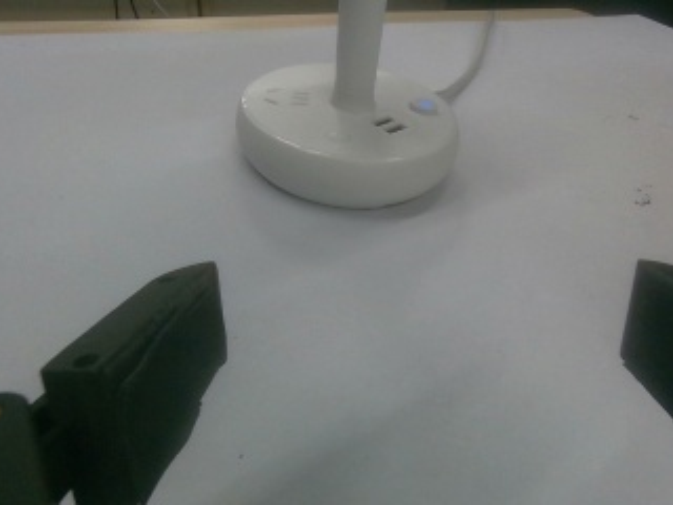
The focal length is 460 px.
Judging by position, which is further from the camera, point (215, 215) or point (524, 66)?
point (524, 66)

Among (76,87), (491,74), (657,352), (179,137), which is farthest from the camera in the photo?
(491,74)

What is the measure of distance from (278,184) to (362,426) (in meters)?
0.123

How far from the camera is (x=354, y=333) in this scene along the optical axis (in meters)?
0.166

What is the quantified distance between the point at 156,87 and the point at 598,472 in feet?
1.004

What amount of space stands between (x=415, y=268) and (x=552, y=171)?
0.133 metres

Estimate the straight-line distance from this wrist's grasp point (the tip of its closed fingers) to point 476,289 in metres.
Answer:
0.086

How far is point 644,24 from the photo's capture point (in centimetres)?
57.2

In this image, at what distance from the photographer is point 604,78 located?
0.398 metres

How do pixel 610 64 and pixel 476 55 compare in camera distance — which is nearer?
pixel 476 55

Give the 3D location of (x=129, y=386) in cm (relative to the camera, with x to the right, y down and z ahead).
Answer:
(-2.6, 1.7, 6.0)

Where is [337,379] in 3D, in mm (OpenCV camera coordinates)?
(1, 42, 152)

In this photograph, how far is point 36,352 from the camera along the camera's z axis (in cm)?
15.1

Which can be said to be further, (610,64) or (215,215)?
(610,64)

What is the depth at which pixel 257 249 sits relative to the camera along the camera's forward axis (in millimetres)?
195

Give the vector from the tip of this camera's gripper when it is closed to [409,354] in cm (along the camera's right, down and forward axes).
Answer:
(0.5, 3.0, 5.0)

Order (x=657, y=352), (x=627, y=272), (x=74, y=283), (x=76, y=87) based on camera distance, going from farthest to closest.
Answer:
1. (x=76, y=87)
2. (x=627, y=272)
3. (x=74, y=283)
4. (x=657, y=352)

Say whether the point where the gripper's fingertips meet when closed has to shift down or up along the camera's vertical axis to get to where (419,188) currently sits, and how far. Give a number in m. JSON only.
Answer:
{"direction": "up", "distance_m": 0.038}

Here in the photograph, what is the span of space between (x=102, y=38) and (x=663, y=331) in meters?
0.391

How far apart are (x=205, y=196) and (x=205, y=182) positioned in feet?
0.040

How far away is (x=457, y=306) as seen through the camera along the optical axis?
180 millimetres

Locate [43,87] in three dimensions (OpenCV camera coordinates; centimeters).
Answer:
(-17.2, -9.7, 28.3)

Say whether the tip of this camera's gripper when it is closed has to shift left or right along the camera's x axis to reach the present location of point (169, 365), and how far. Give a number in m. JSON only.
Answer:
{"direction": "left", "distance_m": 0.044}

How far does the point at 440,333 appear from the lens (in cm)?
16.9

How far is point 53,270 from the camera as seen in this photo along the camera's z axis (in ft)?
0.583

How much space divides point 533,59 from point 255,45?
9.98 inches

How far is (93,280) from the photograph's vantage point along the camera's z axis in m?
0.175
